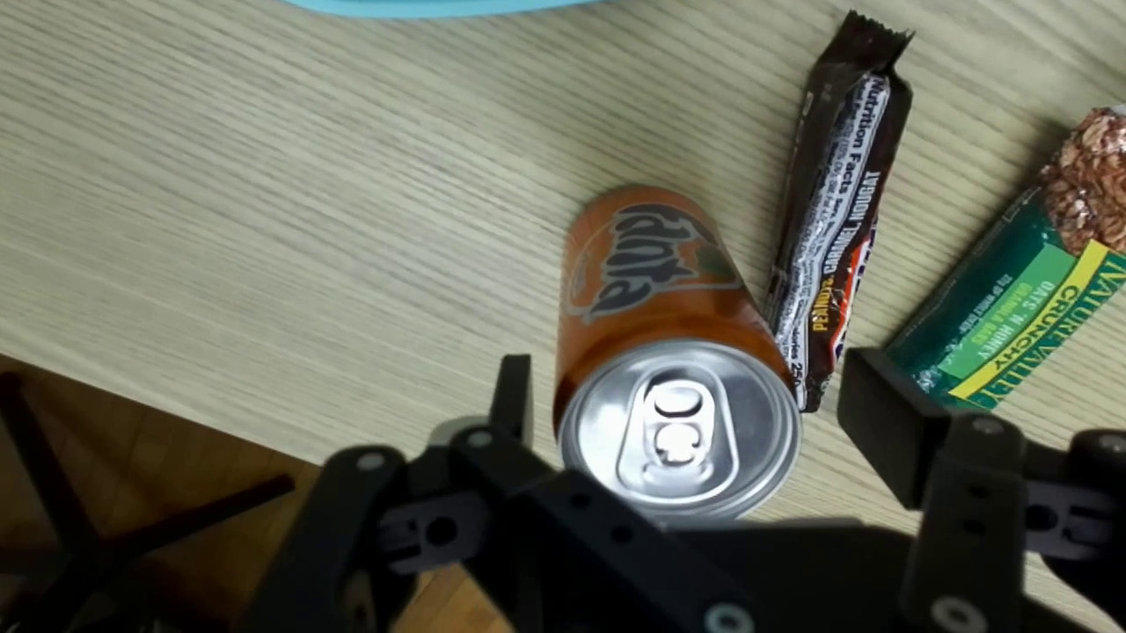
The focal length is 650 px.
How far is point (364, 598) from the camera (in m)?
0.09
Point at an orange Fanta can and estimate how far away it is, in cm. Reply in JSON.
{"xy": [651, 264], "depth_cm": 16.5}
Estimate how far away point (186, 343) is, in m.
0.26
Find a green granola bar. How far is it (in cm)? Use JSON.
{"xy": [1011, 316], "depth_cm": 21.5}
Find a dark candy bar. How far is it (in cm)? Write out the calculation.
Location: (836, 220)
Edge pixels: (784, 199), (876, 224)
Span in pixels = sqrt((876 - 784)^2 + (224 - 199)^2) = 95 px
Physical span ≈ 2.9 cm
Depth = focal length * physical span / span in pixels = 650 * 2.9 / 95 = 19.8 cm
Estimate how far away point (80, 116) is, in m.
0.22
